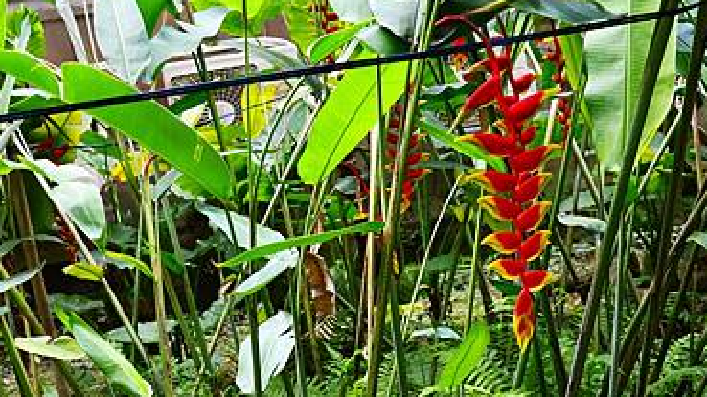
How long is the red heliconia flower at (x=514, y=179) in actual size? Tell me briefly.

I make the red heliconia flower at (x=514, y=179) about 0.52 m.

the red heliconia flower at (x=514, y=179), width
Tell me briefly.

Maybe 0.12 m.

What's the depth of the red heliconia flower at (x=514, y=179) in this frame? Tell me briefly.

That's 2.96 m.

